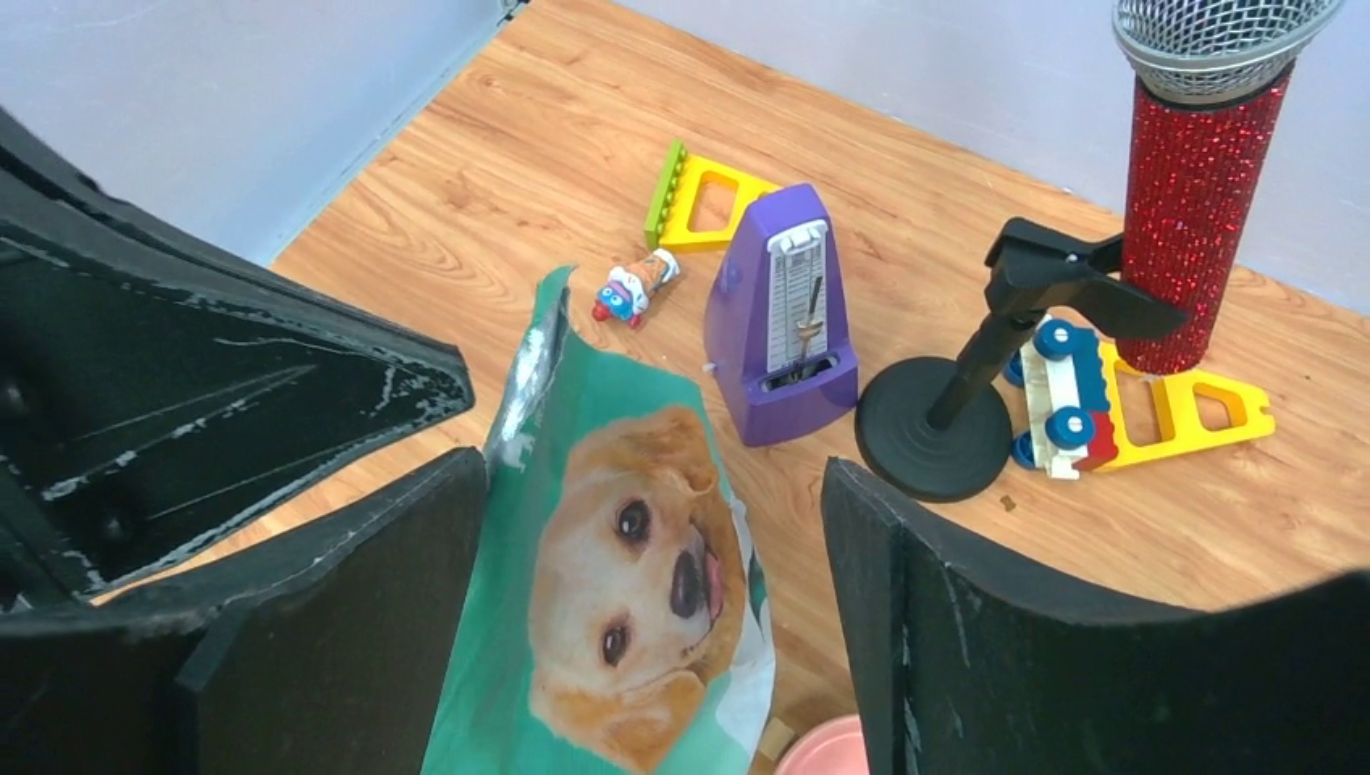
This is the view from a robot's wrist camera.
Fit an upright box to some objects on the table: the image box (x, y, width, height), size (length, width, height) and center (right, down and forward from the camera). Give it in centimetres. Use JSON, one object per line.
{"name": "purple metronome", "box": [704, 184, 155, 263], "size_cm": [8.9, 8.6, 19.8], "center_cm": [6.3, -3.4, 44.3]}
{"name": "small toy figurine", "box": [591, 249, 89, 80], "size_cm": [7.6, 3.6, 3.7], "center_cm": [-3.9, -7.7, 55.7]}

